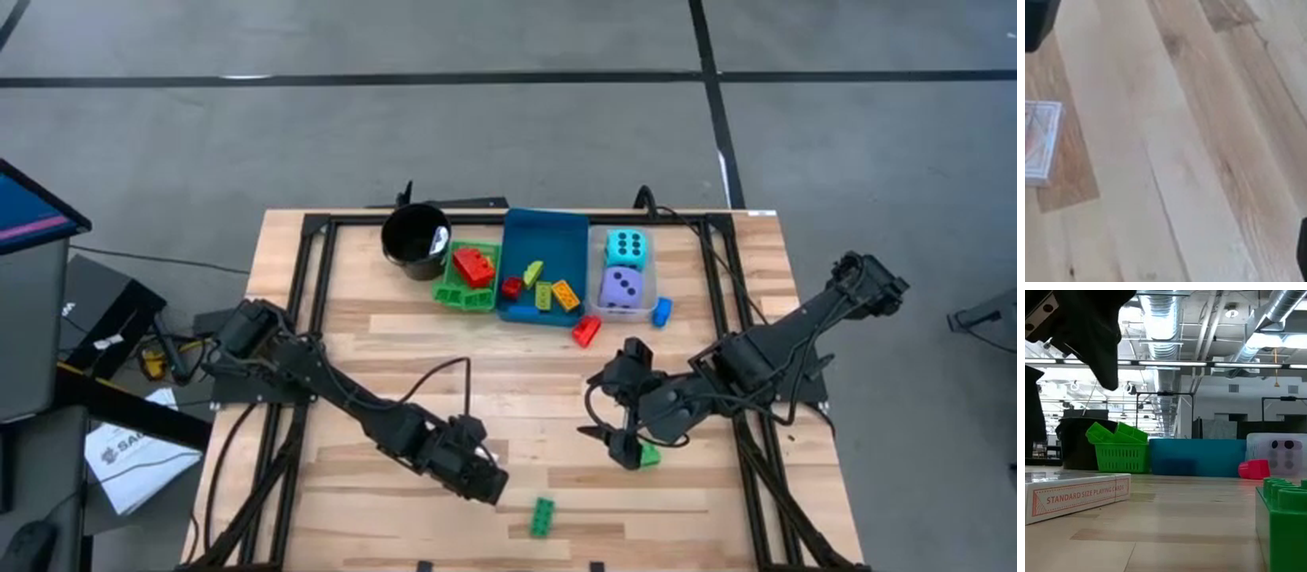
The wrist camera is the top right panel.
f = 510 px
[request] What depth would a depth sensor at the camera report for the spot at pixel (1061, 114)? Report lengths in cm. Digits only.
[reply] 40.6
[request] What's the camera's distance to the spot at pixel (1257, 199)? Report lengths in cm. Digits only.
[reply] 38.1
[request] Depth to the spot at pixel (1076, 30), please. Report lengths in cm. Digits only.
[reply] 45.5
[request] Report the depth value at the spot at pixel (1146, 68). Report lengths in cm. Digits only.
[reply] 43.5
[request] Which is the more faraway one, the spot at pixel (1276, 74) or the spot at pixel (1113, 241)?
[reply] spot at pixel (1276, 74)
